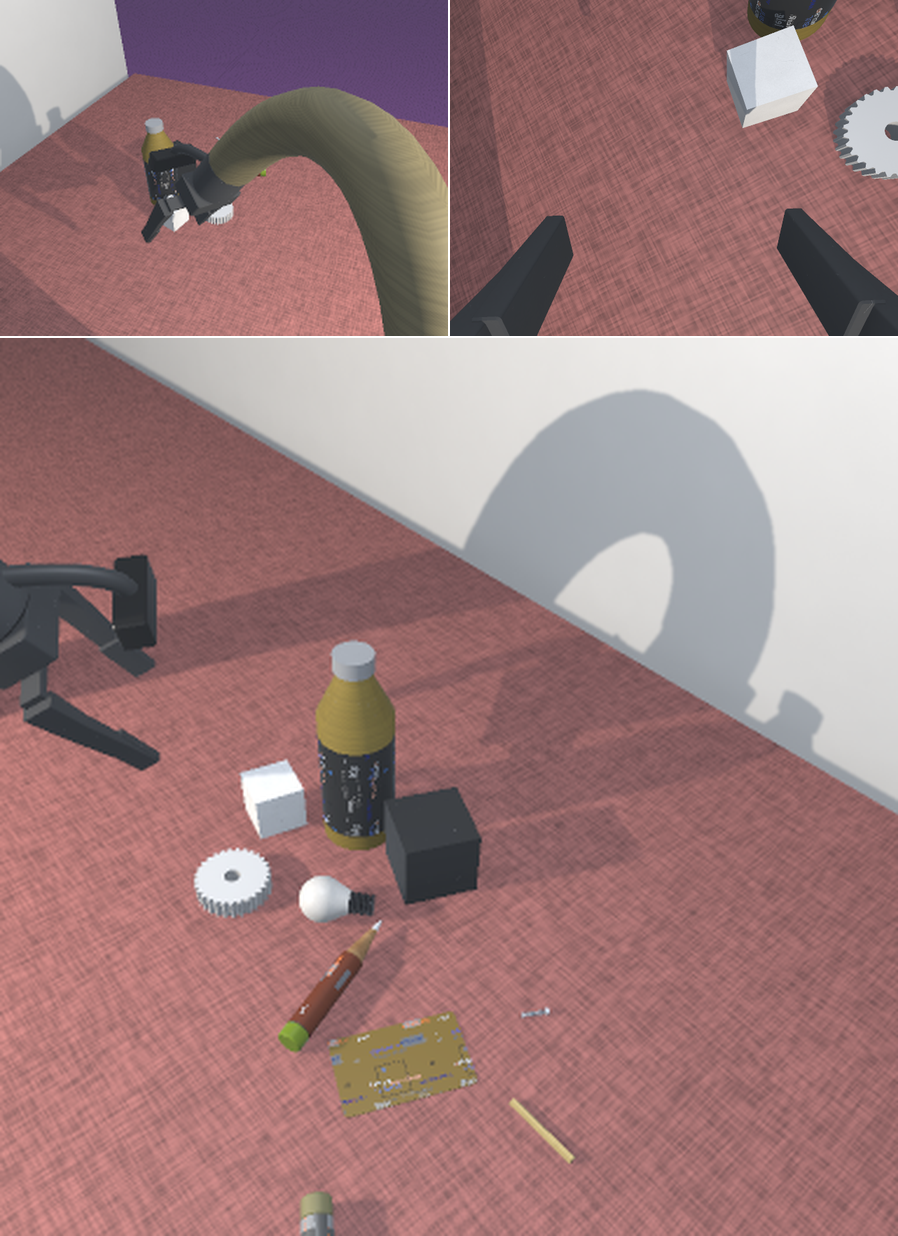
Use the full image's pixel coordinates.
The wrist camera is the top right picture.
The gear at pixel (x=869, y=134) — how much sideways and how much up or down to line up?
right by 12.0 cm / up by 2.2 cm
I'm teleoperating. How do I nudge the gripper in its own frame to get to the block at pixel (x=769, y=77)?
right by 5.7 cm / up by 5.4 cm / forward by 6.7 cm
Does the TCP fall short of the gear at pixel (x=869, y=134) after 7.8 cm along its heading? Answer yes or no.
no
